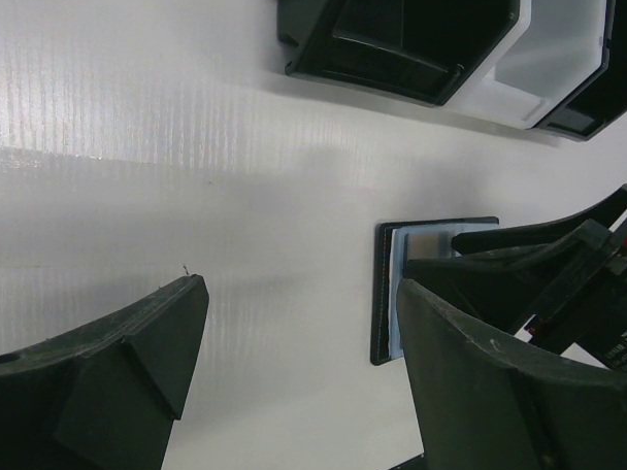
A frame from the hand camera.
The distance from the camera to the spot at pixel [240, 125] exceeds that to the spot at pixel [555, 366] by 14.6 cm.
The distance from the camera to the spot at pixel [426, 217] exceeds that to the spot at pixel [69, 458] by 24.3 cm.
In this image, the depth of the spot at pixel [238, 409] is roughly 23.0 cm.
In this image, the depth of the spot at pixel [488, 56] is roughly 23.4 cm.
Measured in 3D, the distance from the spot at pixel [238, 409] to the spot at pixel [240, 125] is 16.0 cm.
